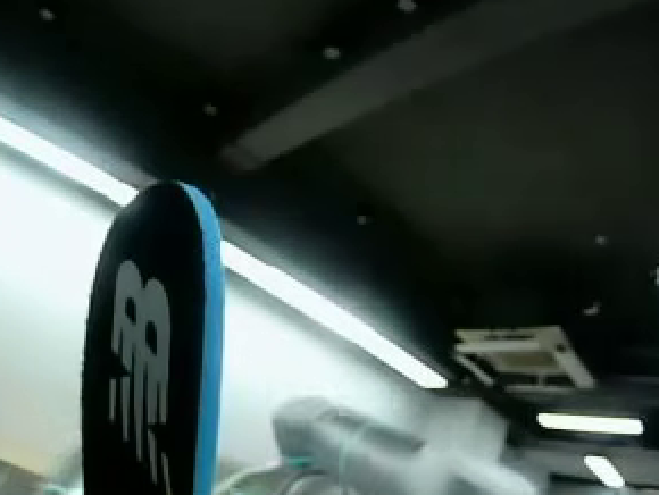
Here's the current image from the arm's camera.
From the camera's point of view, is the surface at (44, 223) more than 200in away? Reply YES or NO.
NO
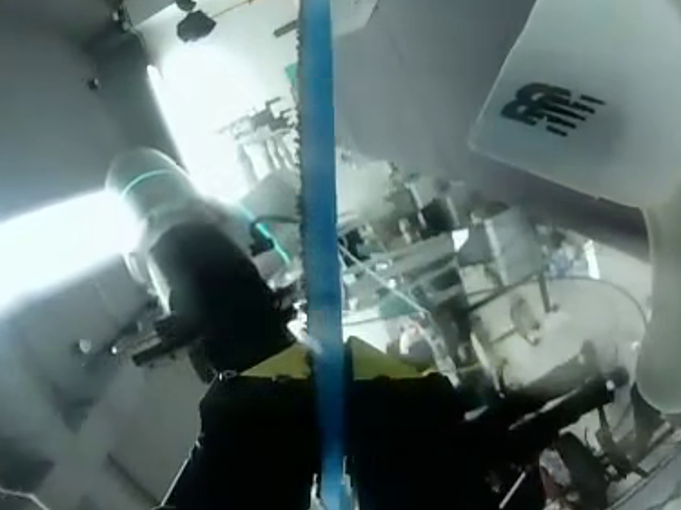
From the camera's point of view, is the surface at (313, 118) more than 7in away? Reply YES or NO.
NO
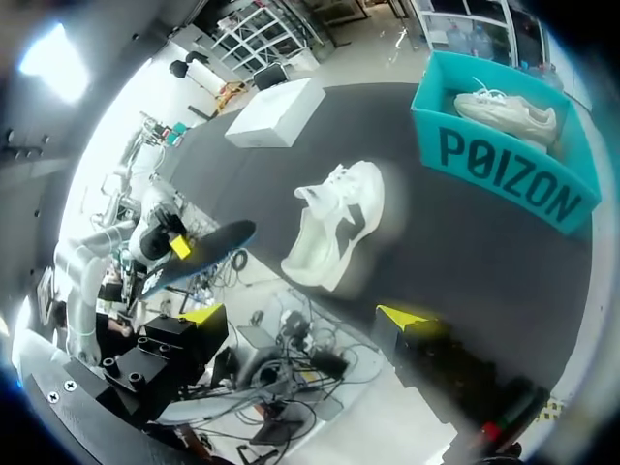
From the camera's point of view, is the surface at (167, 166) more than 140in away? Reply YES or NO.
NO
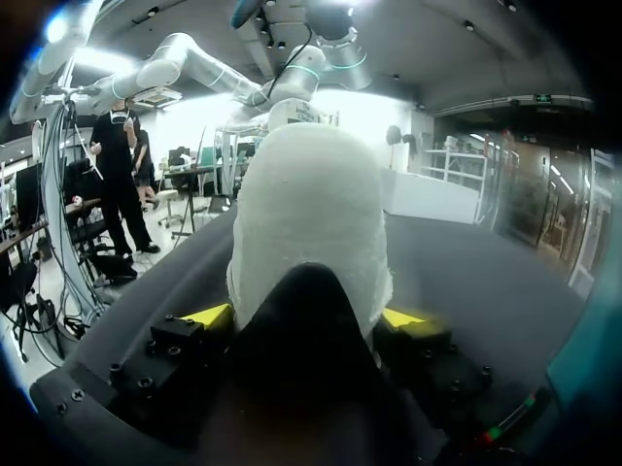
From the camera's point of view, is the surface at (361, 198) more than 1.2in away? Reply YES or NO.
YES
